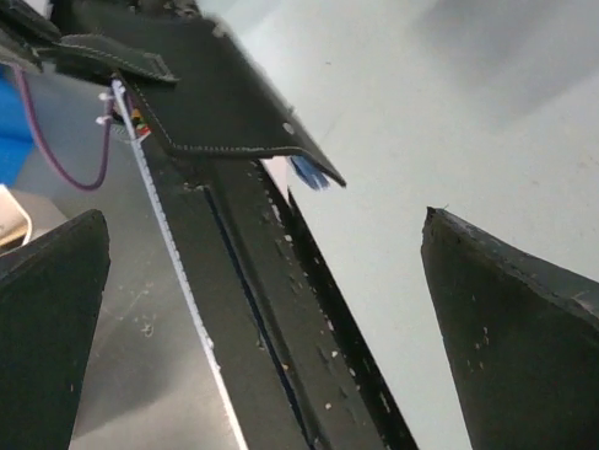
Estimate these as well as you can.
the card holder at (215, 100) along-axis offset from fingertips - 8.7 cm
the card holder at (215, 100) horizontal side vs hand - left
